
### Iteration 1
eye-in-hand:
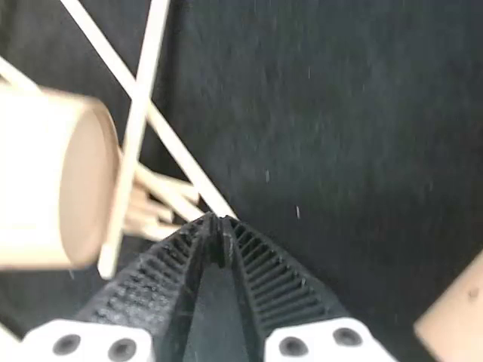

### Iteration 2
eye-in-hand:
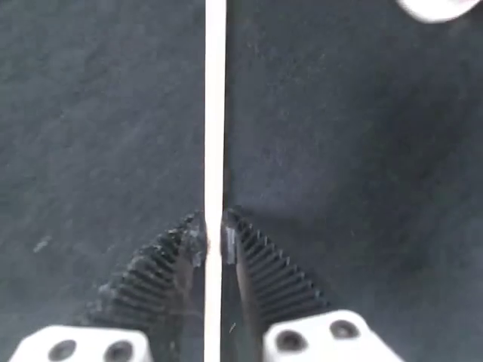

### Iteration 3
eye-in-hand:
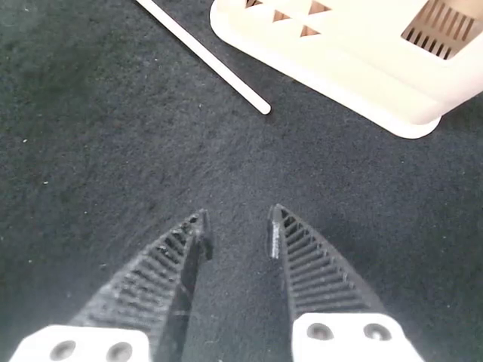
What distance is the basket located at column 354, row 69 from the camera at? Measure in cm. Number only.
16.4
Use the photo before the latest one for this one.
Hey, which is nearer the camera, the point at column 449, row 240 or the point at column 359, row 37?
point at column 359, row 37
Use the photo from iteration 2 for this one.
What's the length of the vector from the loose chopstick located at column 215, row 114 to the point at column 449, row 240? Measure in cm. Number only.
11.1
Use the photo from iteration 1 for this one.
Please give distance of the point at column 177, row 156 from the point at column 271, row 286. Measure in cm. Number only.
7.1
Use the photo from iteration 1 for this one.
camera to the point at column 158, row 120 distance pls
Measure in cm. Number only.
14.5
